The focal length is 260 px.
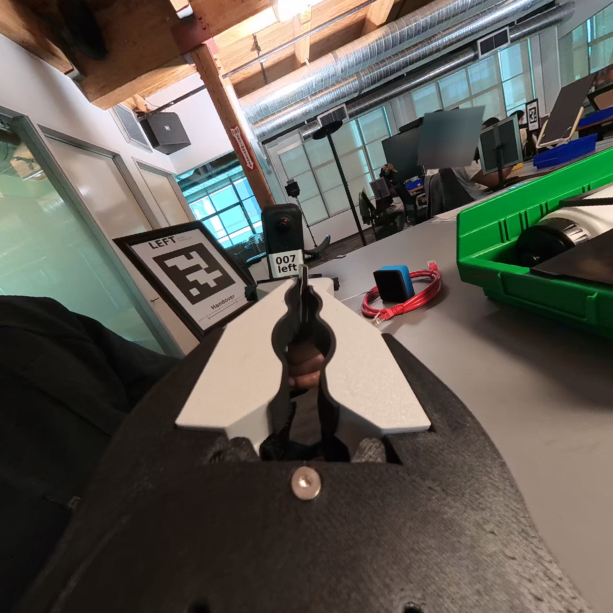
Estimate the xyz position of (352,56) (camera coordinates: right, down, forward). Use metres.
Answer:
(0.698, -3.748, 3.863)

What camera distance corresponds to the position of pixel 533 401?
168 mm

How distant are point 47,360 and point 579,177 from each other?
61.2 centimetres

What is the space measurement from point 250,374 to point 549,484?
6.35 inches

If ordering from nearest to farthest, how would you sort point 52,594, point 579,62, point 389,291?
point 52,594 < point 389,291 < point 579,62

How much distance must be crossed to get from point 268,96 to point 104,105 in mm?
2314

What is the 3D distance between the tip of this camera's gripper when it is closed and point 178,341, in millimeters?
2804

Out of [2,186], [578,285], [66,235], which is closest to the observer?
[578,285]

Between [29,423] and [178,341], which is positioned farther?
[178,341]

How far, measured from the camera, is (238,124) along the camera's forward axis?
9.076ft

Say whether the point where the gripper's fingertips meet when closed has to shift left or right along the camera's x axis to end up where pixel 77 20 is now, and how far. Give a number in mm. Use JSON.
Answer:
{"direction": "left", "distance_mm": 1960}

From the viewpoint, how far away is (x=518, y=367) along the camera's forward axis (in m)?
0.197

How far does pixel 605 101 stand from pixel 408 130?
2503 mm

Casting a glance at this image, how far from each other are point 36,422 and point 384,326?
372 mm

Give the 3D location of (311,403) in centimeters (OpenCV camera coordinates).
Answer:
(0.5, 9.6, 25.5)

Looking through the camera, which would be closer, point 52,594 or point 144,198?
point 52,594

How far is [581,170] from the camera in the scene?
27.5 cm

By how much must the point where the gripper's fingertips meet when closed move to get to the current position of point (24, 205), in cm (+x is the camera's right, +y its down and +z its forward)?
(-194.9, -68.4, 162.6)

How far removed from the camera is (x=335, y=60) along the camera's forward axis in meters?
3.846

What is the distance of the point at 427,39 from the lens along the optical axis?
4.082m

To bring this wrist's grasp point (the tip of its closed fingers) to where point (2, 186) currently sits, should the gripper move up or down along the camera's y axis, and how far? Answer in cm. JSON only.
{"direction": "up", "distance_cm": 77.6}

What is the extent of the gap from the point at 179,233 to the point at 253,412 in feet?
2.473

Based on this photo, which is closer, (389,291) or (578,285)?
(578,285)

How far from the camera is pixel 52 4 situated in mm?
2203

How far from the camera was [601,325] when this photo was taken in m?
0.169

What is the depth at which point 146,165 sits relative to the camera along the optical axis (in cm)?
328.9

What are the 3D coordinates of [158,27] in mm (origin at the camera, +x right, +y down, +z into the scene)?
(-1417, -2662, 2457)
